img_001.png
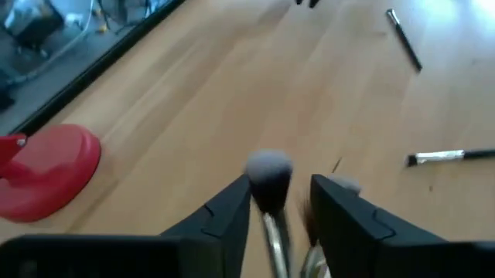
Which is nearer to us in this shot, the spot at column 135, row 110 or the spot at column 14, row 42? spot at column 135, row 110
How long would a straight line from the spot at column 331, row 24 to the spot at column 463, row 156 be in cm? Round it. 30
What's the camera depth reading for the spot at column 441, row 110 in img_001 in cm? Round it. 29
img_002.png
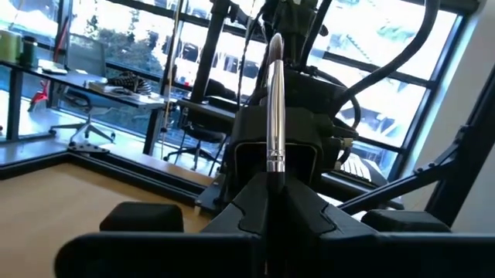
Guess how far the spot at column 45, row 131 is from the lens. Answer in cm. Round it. 259
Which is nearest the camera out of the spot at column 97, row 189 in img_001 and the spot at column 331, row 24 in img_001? spot at column 97, row 189 in img_001
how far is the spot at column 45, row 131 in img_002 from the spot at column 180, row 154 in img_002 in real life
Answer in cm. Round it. 140
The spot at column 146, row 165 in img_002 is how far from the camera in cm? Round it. 58
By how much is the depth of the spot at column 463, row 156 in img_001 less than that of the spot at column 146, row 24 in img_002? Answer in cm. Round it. 272
